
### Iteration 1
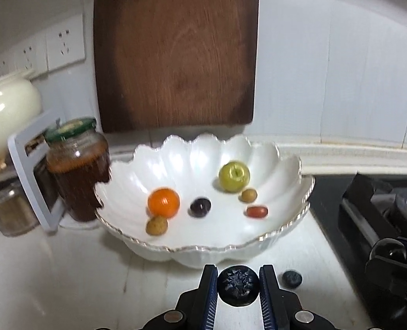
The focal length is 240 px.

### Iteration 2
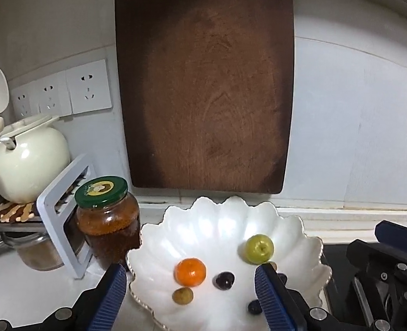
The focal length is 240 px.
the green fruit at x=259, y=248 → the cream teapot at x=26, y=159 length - 15 inches
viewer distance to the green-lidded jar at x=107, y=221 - 12 inches

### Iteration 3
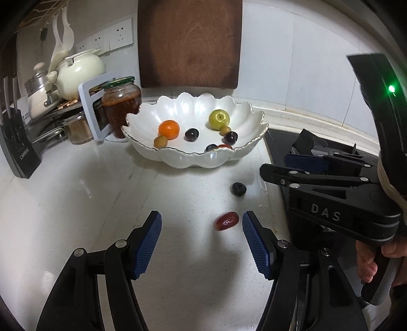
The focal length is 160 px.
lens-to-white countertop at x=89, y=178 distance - 10 inches
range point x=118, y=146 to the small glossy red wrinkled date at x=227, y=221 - 12 inches
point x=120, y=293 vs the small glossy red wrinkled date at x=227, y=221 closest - point x=120, y=293

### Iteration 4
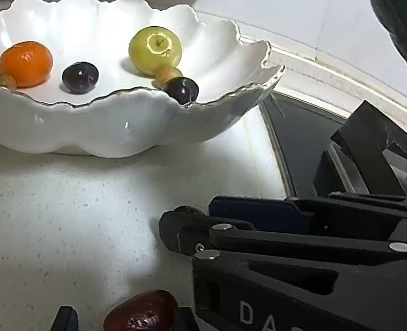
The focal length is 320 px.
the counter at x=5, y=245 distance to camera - 5 inches
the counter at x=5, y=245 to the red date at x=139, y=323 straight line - 3 inches
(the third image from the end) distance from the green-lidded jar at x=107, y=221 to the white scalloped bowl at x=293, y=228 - 12 inches
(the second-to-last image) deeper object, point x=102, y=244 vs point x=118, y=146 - point x=118, y=146
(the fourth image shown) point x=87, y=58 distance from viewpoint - 12 inches
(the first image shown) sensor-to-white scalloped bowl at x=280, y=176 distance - 14 inches
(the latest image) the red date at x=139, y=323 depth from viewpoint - 4 inches
